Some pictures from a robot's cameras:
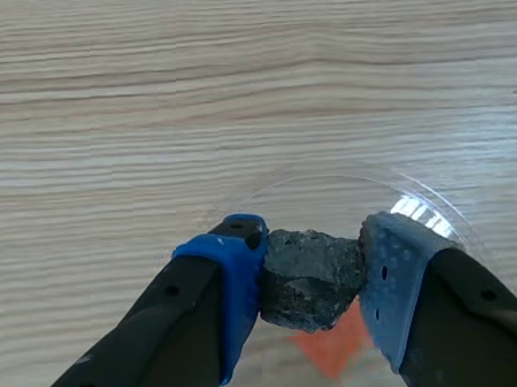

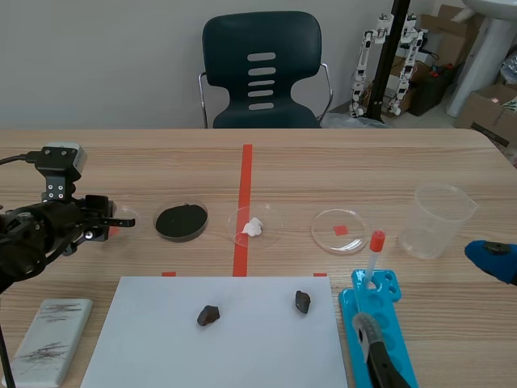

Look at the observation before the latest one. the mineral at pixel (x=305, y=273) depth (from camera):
13.6 cm.
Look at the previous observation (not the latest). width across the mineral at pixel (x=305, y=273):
2.7 cm.
